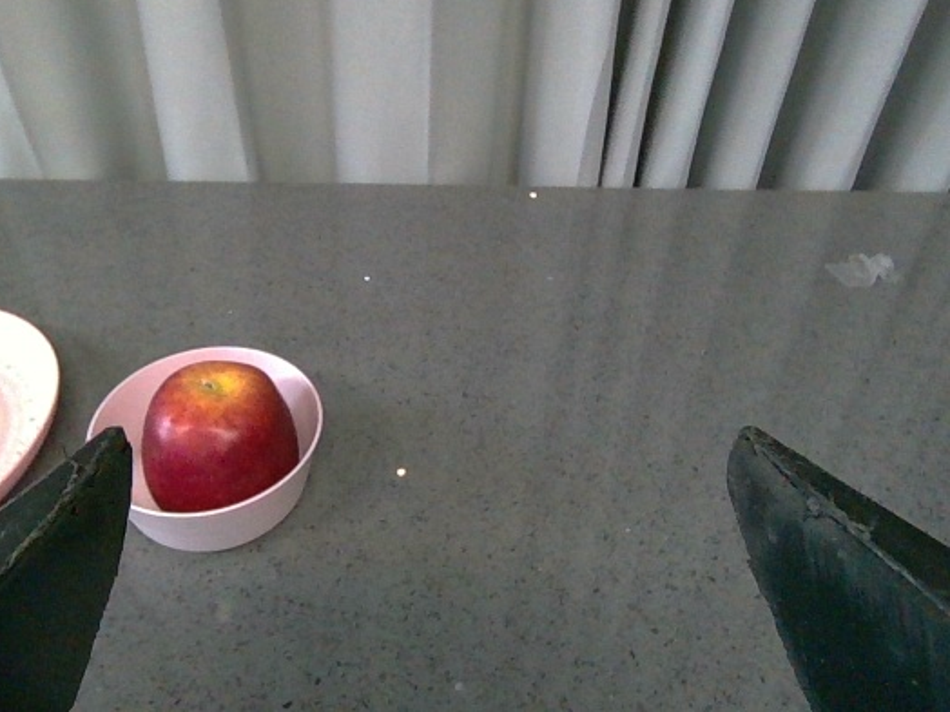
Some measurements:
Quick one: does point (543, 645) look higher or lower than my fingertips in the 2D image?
Lower
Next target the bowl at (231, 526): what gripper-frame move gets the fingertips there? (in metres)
Left by 0.077 m, then down by 0.209 m, then forward by 0.170 m
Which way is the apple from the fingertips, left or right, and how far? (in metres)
Left by 0.080 m
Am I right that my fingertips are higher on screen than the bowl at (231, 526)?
Yes
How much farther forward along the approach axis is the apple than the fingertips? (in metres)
About 0.182 m
